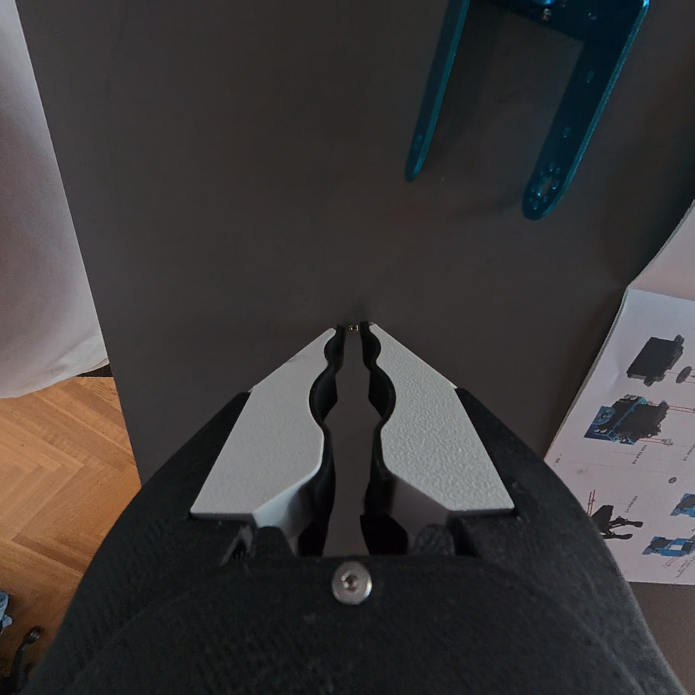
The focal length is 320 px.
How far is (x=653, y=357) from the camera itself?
0.169 metres

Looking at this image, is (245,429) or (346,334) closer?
(245,429)

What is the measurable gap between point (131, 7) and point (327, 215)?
0.089m

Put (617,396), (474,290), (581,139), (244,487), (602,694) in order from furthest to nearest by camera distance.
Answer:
(617,396), (474,290), (581,139), (244,487), (602,694)

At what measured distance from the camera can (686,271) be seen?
0.490 feet

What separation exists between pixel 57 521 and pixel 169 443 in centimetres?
203.8

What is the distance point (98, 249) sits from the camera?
14.0 cm

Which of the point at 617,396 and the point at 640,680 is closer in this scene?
the point at 640,680

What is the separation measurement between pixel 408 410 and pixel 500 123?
122 millimetres

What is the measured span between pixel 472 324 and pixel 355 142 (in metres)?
0.096

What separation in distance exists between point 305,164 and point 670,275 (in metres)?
0.176

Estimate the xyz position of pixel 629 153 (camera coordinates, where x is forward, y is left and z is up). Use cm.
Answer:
(13.6, -11.9, 8.1)

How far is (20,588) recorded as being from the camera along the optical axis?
1715 millimetres

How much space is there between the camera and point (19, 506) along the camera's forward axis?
59.79 inches

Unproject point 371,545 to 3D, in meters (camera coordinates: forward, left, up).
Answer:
(0.210, -0.016, -0.131)

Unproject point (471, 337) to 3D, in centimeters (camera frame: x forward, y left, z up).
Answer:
(16.2, -6.3, 0.5)

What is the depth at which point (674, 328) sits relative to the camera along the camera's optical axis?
16.3 centimetres

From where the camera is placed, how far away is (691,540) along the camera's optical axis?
8.91 inches

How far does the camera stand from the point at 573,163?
0.114m

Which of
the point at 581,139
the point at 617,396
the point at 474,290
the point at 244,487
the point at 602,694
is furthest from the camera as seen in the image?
the point at 617,396

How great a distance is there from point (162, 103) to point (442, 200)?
0.368ft

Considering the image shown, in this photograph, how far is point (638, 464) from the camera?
0.197m

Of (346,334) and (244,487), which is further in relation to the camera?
(346,334)
